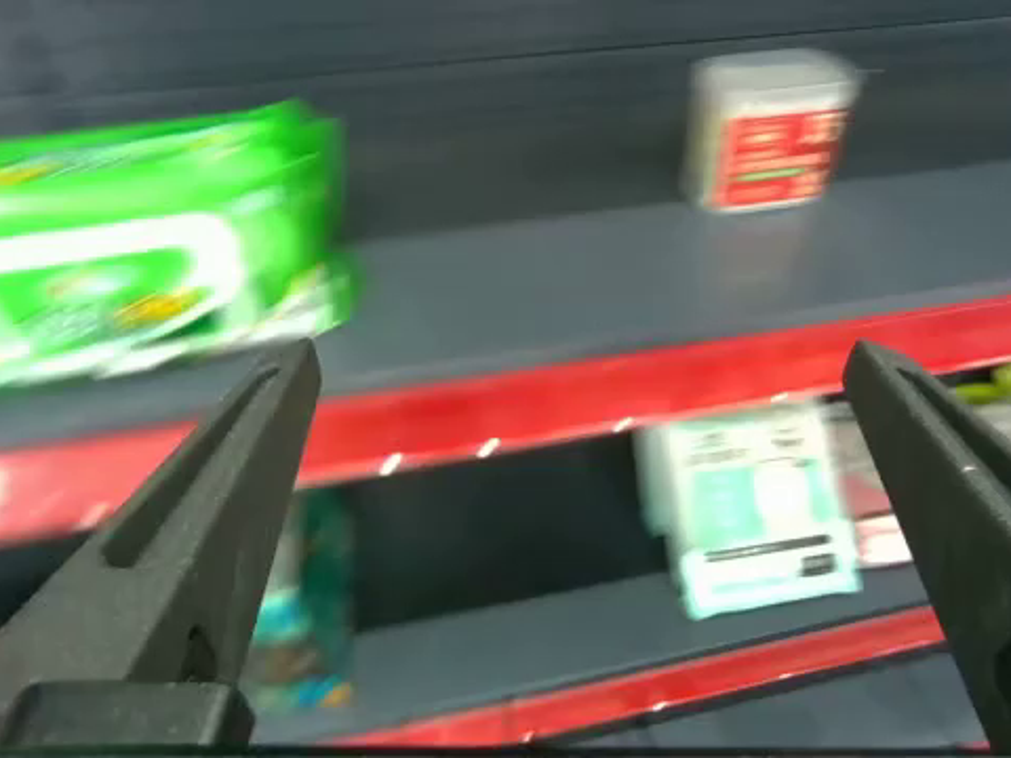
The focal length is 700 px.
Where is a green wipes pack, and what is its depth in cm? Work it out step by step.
Location: (102, 251)
Edge pixels: (89, 131), (119, 371)
Apparent size = √((119 − 89)² + (371 − 131)²) = 242 px
Real size ≈ 11.6 cm
Distance = focal length × real size ÷ apparent size = 700 × 11.6 ÷ 242 = 33.6 cm
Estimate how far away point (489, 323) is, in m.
0.381
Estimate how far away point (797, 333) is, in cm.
37.6
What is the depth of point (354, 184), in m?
0.521
